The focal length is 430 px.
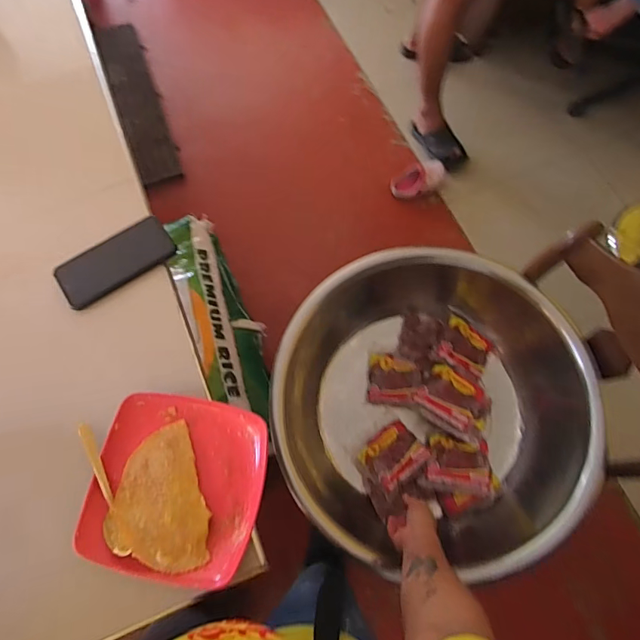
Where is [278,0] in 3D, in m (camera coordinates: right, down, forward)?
(-0.196, -1.526, 2.058)

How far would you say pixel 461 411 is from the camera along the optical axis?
0.911 metres

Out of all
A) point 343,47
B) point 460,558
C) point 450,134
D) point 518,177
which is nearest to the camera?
point 460,558

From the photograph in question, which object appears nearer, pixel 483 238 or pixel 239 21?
pixel 483 238

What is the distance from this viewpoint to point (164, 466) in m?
0.531

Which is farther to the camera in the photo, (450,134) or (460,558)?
(450,134)

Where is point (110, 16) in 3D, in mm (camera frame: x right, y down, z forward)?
(-957, -1384, 1969)

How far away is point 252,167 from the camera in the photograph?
216.8 centimetres

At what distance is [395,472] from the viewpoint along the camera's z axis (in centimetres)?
87.0

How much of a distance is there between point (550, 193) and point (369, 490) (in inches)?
42.14

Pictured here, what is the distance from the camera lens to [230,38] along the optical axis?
206.0 centimetres

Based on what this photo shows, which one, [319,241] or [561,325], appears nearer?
[561,325]

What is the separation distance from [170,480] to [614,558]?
1.383 metres

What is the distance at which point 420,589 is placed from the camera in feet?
1.622

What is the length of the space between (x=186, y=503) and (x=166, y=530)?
36mm

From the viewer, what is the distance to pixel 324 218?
83.30 inches

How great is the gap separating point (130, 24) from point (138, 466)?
7.227 ft

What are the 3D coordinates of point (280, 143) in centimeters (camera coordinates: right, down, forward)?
(-19.2, -85.7, 208.6)

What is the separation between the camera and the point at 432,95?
1526mm

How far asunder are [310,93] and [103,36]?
955 millimetres

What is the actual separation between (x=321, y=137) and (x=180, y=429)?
175.4cm

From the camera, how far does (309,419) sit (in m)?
0.915

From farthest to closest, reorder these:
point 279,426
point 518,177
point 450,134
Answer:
point 450,134 > point 518,177 > point 279,426
